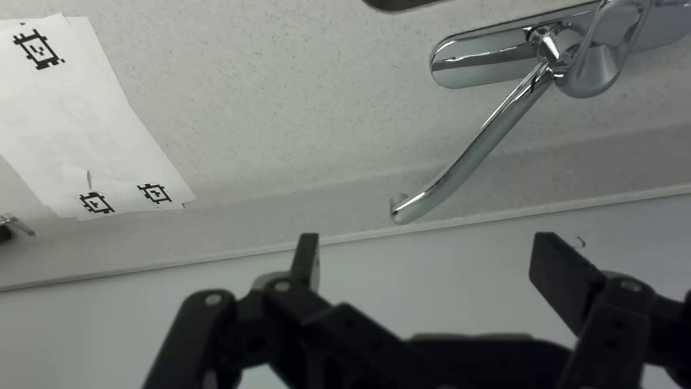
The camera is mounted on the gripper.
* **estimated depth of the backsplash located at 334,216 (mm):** 507
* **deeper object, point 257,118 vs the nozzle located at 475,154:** point 257,118
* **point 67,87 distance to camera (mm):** 466
